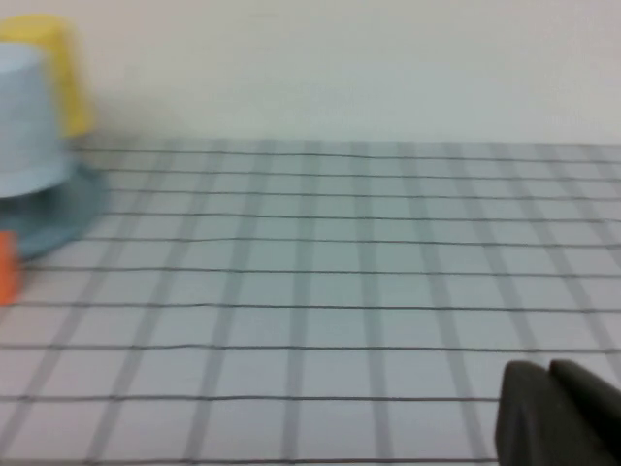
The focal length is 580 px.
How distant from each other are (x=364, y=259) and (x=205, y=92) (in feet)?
0.835

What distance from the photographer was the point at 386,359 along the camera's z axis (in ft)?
1.134

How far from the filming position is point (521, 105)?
581mm

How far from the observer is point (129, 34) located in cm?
54.3

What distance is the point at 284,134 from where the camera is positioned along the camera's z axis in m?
0.595

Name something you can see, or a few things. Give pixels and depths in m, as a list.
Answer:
- stand (68, 208): 0.469 m

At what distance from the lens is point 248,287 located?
39.7cm

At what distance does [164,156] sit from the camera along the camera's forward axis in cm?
55.7

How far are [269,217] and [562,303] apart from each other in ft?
0.732

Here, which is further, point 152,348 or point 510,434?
point 152,348

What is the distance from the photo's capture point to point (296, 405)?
31.6 centimetres

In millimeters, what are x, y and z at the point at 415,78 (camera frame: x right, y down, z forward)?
(108, -156, 565)

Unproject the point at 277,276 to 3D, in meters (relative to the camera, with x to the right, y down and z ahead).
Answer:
(-0.017, 0.025, 0.409)

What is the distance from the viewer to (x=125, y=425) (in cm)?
30.1

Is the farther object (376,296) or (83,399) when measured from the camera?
(376,296)

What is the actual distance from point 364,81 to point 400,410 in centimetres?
35.0

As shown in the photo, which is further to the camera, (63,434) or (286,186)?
(286,186)

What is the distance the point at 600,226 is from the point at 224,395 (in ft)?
1.103
